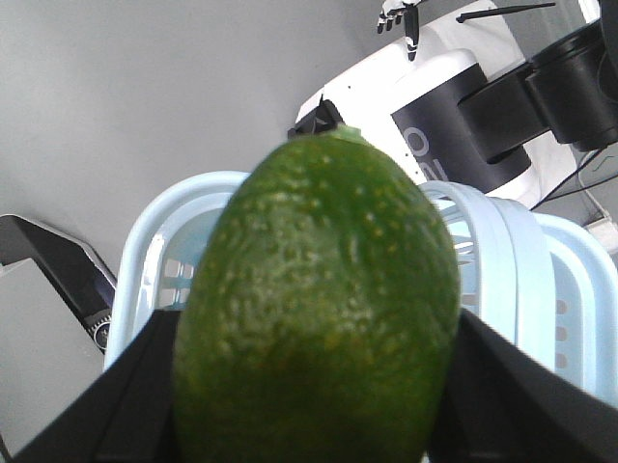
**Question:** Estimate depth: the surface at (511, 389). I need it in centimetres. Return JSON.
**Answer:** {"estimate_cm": 8.3}

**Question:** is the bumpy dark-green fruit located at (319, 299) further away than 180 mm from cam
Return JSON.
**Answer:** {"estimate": false}

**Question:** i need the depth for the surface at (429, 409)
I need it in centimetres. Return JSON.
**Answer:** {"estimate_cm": 8.9}

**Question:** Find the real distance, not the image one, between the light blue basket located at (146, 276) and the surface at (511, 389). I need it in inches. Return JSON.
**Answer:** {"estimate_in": 8.3}

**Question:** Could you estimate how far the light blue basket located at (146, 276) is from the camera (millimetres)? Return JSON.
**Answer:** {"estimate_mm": 257}

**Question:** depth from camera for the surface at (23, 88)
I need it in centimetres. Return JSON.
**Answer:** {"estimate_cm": 103.0}

